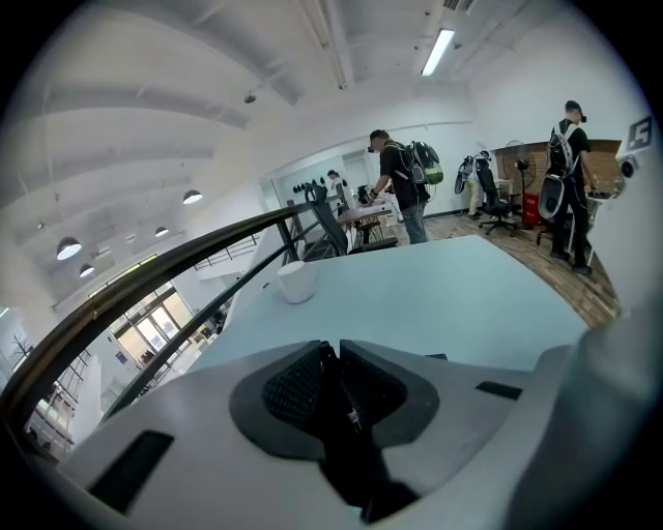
Looking at the point at x=275, y=333 and the point at x=445, y=218, the camera sits closer to the point at x=275, y=333.
Of the point at x=238, y=308 and the point at x=361, y=153, the lower depth value goes to the point at x=238, y=308.
The straight-line distance between the point at x=238, y=308 and the point at x=275, y=333 is 7.2 ft.
